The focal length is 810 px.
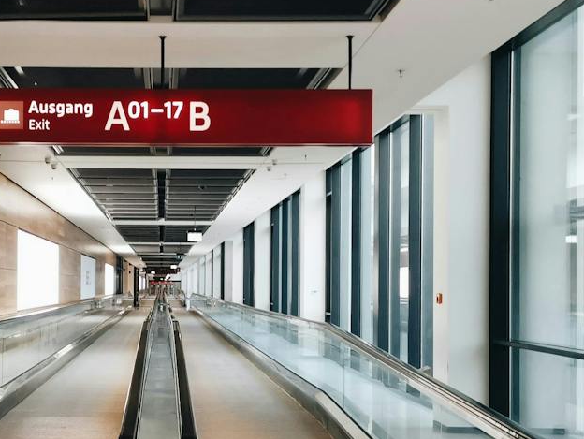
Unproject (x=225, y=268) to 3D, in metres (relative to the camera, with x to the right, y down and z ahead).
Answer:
(-3.67, 2.66, 44.16)

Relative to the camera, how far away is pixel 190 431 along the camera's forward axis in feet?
14.6

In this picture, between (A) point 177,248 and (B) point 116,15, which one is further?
(A) point 177,248

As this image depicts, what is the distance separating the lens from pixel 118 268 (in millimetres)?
58599

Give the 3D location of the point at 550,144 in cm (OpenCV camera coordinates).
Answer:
(248, -71, 865)

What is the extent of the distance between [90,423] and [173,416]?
336 cm

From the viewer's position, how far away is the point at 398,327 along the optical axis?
1353cm

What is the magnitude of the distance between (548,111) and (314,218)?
999cm

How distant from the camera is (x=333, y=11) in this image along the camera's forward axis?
5709mm

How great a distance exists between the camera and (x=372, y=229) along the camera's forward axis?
49.6 ft

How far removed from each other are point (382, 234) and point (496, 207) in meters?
4.98

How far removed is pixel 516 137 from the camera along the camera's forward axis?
9184 millimetres

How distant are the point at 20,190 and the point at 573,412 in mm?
10450

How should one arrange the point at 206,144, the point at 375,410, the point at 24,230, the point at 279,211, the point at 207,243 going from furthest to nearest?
the point at 207,243 > the point at 279,211 > the point at 24,230 > the point at 375,410 > the point at 206,144

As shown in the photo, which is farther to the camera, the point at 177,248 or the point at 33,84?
the point at 177,248

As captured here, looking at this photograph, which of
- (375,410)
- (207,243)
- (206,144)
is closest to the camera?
(206,144)

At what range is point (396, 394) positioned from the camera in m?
6.46

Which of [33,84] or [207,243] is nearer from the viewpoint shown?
[33,84]

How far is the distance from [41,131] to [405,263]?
28.3ft

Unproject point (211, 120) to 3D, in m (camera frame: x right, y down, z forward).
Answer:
(-0.53, -0.64, 5.33)

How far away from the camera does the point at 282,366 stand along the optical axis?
10958 millimetres

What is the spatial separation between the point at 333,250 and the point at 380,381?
1112 centimetres

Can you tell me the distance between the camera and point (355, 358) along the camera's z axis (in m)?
7.94
